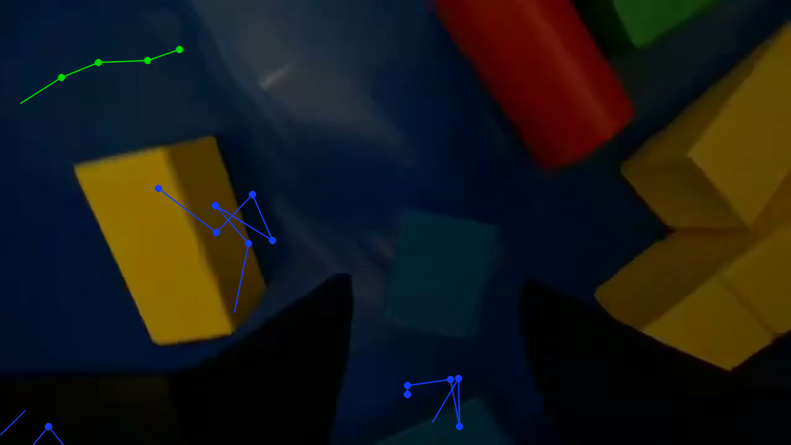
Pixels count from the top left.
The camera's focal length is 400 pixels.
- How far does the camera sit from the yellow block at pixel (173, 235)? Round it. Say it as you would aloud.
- Five inches.
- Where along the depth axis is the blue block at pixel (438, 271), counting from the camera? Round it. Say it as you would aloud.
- Five inches.
